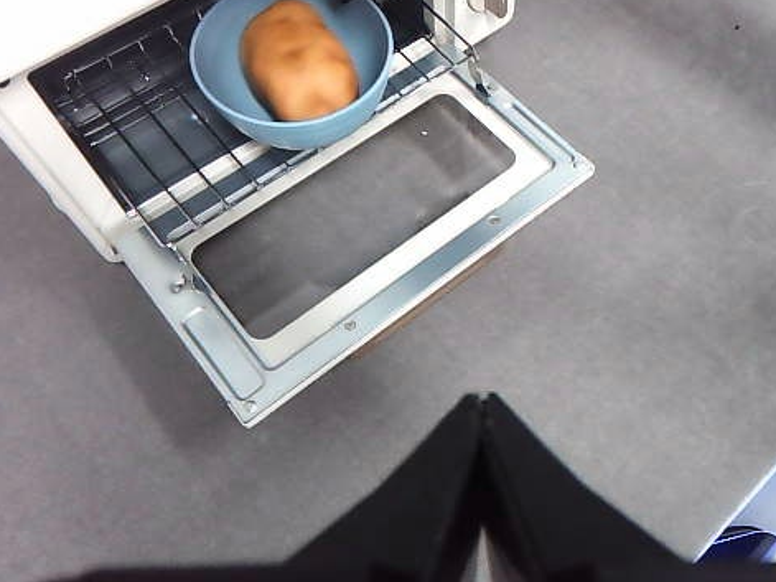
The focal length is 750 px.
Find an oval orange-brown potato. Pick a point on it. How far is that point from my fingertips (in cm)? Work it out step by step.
Where the fingertips would meet: pixel (486, 448), depth ≈ 12.3 cm
Oval orange-brown potato: pixel (297, 58), depth ≈ 44.8 cm
Forward = object depth - fingertip depth = 44.8 - 12.3 = 32.5 cm
Right of the fingertips ≈ -11.0 cm
Down from the fingertips ≈ -15.5 cm
Straight-line distance = √(forward² + right² + down²) = √(32.5² + (-11.0)² + (-15.5)²) = 37.6 cm
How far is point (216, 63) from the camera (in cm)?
45.6
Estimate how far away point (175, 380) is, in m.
0.499
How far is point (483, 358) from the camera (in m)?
0.511
